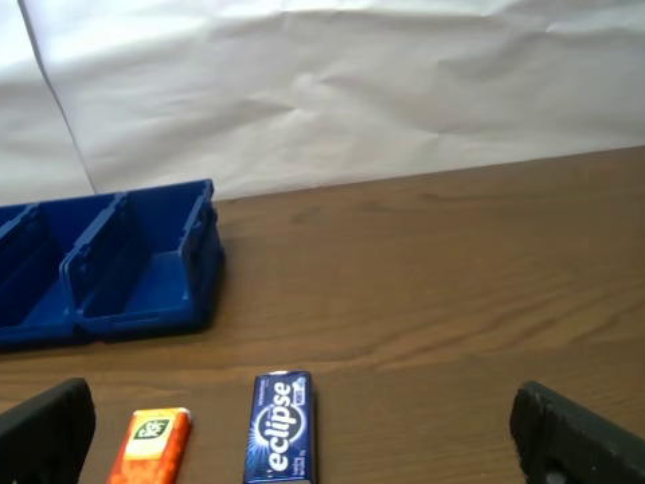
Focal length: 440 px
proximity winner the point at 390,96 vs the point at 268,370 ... The point at 268,370
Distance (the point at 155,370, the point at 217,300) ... 9.4cm
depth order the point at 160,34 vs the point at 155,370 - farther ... The point at 160,34
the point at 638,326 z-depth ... 33.9cm
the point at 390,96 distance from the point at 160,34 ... 28.9cm
